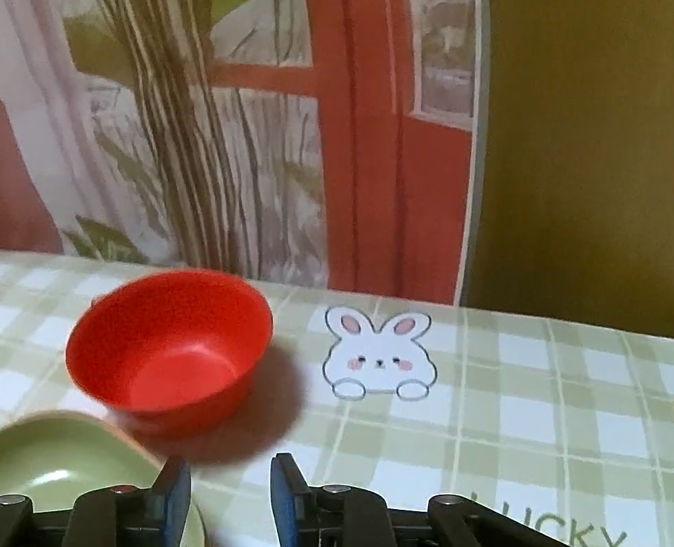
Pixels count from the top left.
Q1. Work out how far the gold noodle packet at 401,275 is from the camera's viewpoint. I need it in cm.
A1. not in frame

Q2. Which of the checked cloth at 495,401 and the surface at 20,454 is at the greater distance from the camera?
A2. checked cloth at 495,401

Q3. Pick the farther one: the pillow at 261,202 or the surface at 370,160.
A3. can't see any pillow

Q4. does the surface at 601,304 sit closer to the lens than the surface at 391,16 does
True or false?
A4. false

